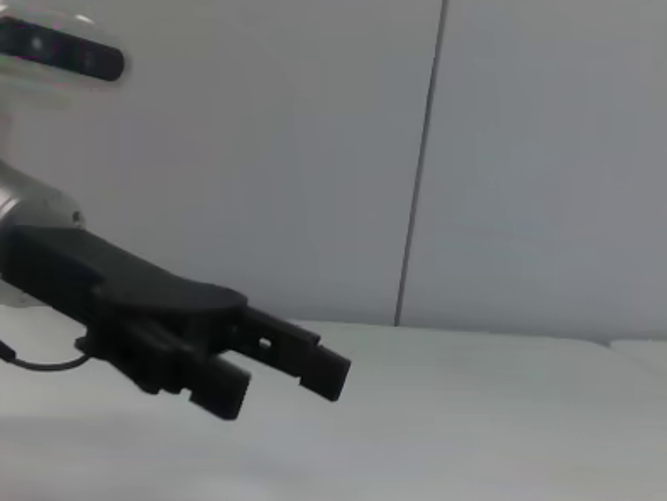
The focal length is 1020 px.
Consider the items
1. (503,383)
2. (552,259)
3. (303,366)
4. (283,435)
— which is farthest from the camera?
(552,259)

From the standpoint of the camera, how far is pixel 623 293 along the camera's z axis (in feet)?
3.219

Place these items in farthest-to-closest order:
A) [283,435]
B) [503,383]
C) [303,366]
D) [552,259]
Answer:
[552,259] → [503,383] → [283,435] → [303,366]

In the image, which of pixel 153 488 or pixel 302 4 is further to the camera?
pixel 302 4

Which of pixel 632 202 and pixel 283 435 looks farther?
pixel 632 202

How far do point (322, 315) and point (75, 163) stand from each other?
250 mm

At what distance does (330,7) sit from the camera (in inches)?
33.29

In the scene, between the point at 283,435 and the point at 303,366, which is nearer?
the point at 303,366

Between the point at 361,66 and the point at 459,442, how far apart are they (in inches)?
13.80

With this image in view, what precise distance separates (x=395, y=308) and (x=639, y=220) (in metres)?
0.245

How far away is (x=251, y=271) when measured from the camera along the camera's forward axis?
89.0 cm

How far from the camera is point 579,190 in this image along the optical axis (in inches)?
37.02

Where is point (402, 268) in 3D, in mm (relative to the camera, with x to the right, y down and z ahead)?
(62, 16, 921)

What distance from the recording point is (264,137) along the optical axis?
86.1cm

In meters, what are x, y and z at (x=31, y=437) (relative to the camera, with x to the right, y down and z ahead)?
(-0.170, 0.106, 0.576)

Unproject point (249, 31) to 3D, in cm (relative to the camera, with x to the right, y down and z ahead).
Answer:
(-6.7, -17.6, 83.6)

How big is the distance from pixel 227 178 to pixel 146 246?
0.293 feet

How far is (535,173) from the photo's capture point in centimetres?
92.5

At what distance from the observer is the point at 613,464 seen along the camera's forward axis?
0.654 metres

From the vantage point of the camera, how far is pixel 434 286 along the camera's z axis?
0.932 meters

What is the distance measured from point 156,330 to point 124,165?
43.6 centimetres

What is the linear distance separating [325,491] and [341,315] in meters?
0.377

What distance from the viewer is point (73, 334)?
77.6 centimetres
